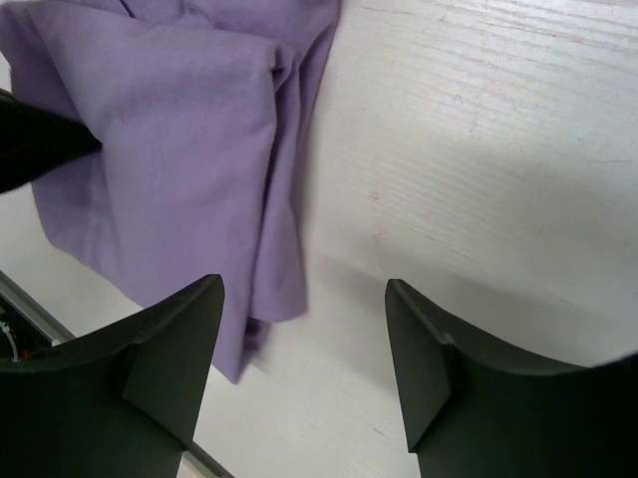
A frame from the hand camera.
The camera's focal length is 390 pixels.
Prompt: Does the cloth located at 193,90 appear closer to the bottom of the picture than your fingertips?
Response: no

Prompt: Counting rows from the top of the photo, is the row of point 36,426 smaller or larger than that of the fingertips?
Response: larger

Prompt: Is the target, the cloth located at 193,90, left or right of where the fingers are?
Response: left

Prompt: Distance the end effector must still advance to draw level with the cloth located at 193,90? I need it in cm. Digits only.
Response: 11.5

